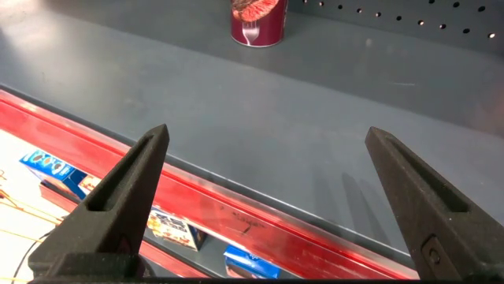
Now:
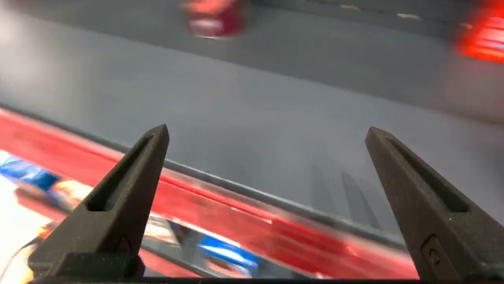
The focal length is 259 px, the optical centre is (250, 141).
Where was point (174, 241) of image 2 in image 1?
[191, 248]
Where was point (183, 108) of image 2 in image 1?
[220, 119]
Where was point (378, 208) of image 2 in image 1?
hidden
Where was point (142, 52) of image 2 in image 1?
[179, 57]
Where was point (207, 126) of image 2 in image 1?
[246, 141]
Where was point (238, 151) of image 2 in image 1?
[279, 170]
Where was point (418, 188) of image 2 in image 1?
on the gripper
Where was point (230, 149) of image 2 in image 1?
[271, 168]
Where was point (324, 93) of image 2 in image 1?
[370, 112]
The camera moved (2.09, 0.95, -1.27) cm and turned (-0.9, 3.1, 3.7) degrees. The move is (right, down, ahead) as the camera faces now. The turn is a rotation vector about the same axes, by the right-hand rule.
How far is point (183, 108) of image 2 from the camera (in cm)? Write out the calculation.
Match in image 1: (220, 119)
Lens distortion: small
With the camera's turn undone = (220, 119) rotated by (0.9, -3.1, -3.7) degrees = (204, 117)
Disparity in x = 204 - 183 = 21 px
Pixels from centre = 204 - 250 = -46 px
Depth = (focal length * move right - pixels from centre * move ahead) / disparity = (259 * 2.09 - (-46) * (-1.27)) / 21 = (541.31 - 58.42) / 21 = 482.89 / 21 = 23.0 cm
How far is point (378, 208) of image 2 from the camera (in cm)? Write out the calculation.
Match in image 1: hidden, so can't triangulate
Estimated depth ≈ 16.5 cm
